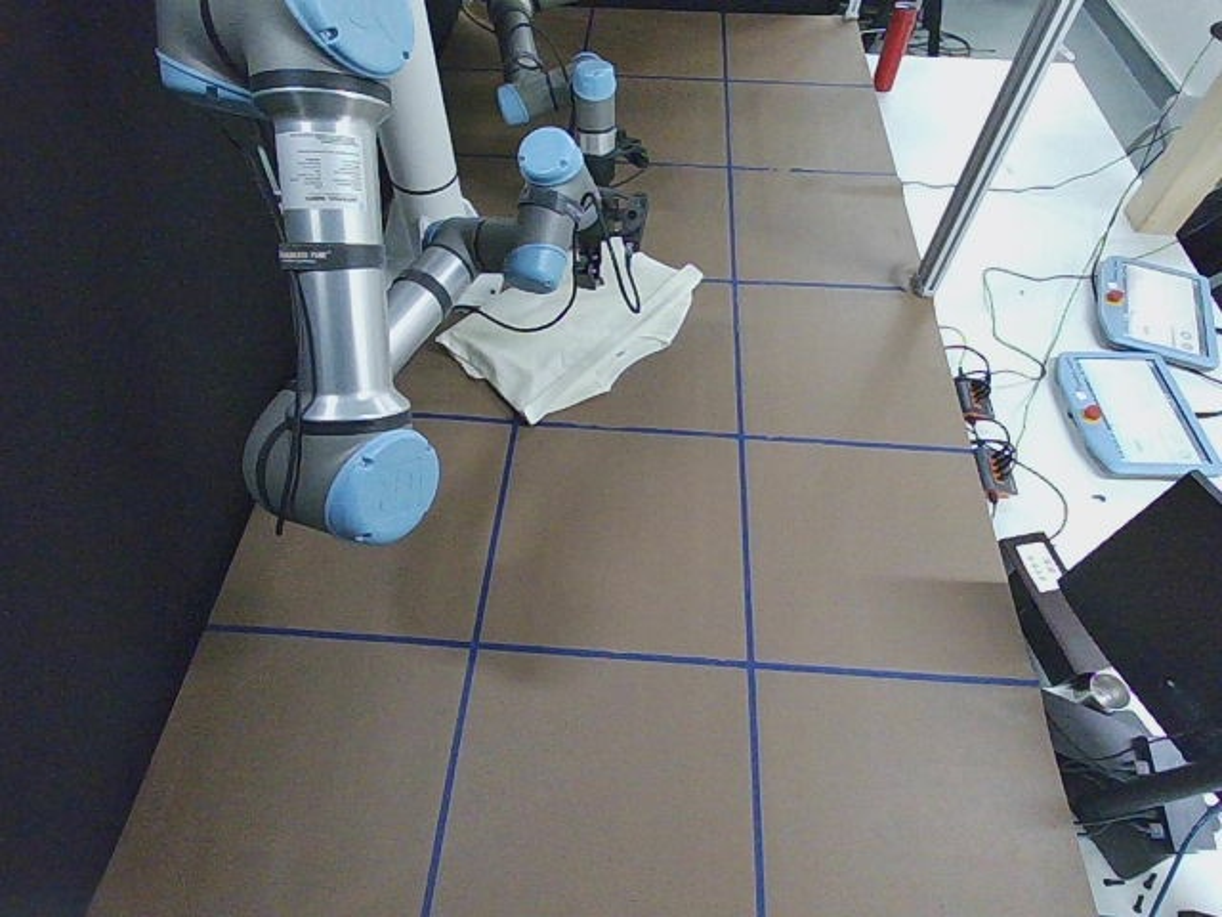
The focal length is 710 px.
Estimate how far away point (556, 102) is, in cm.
136.7
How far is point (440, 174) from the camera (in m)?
1.260
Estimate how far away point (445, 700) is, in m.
0.976
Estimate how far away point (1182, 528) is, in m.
0.803
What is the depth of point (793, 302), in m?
1.425
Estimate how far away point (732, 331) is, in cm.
137.9
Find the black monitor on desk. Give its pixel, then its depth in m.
(1148, 595), 0.868 m
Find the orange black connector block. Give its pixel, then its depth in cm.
(974, 394), 137.4 cm
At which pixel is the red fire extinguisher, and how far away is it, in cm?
(898, 31), 196.1 cm
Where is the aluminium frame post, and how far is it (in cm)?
(1032, 60), 104.6 cm
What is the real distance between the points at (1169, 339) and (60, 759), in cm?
201.3
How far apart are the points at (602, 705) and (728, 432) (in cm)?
51.5
